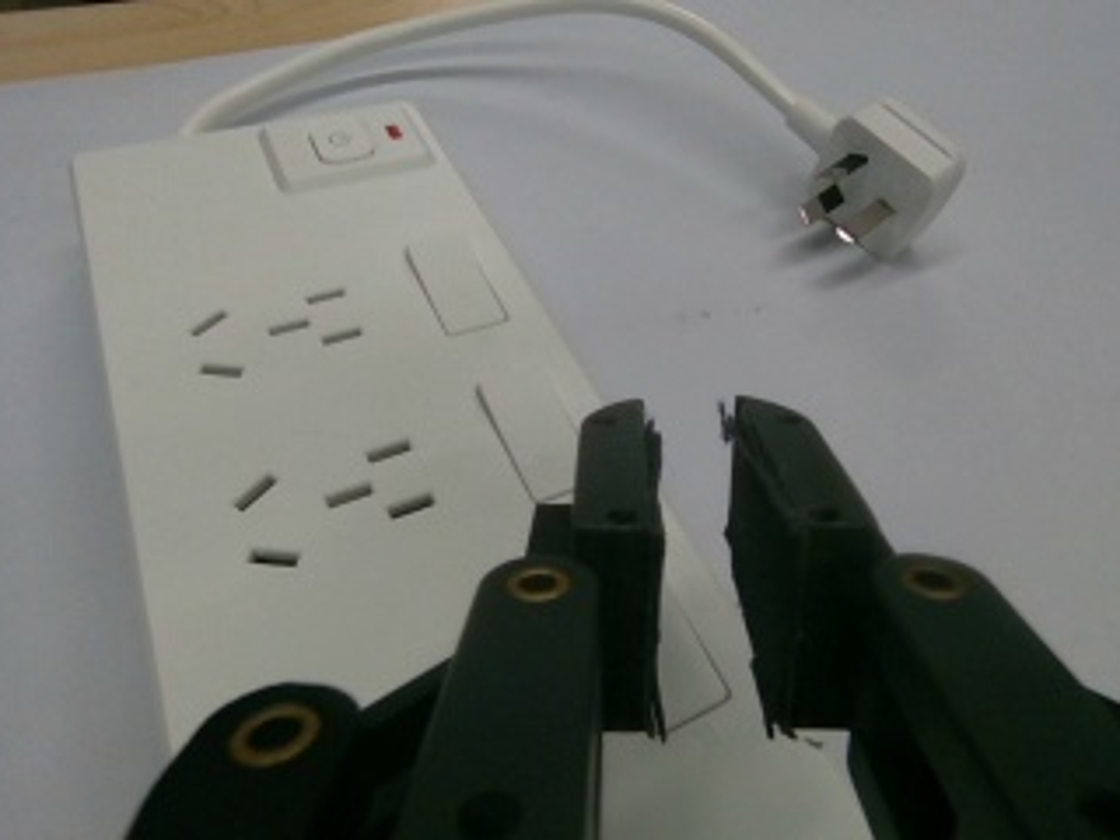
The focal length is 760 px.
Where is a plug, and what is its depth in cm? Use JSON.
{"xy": [887, 173], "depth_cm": 20.9}
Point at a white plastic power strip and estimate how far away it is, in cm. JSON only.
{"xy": [351, 393], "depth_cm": 14.5}
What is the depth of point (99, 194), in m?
0.173
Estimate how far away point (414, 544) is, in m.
0.127
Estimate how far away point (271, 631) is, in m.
0.115
